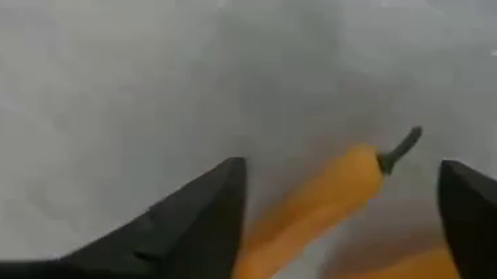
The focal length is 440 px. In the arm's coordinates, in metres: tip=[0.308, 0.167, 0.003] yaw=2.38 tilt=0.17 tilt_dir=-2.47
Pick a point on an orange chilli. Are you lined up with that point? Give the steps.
Orange chilli: pixel (336, 178)
Spot straight below the gripper: (347, 172)
Gap right in the image: about -0.003 m
Gap up in the image: about 0.000 m
Image right, in the arm's axes = (cos(yaw), sin(yaw)) = (cos(2.38), sin(2.38)) = (-0.724, 0.690)
Image up, in the arm's axes = (-sin(yaw), cos(yaw)) = (-0.690, -0.724)
Move = gap right * image right + gap up * image up = -0.003 * (-0.724, 0.690) + 0.000 * (-0.690, -0.724) = (0.002, -0.002) m
Target = tip + move = (0.308, 0.167) + (0.002, -0.002) = (0.310, 0.165) m
Distance to move = sqrt(0.002^2 + (-0.002)^2) = 0.003 m
Lined up (within 0.02 m)? 0.003 < 0.02, so yes
